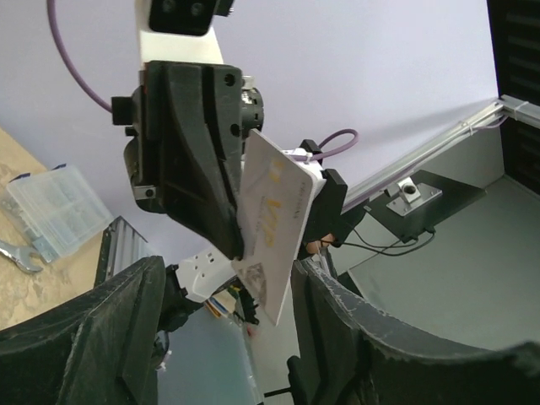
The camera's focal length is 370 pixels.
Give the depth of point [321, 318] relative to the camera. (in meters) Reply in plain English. I'd say 0.096 m.
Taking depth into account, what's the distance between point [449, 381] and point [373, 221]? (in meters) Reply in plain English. That's roughly 1.237 m.
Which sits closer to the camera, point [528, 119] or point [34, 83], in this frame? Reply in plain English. Point [34, 83] is closest.
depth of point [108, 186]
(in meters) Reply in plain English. Roughly 0.781 m from the viewpoint.
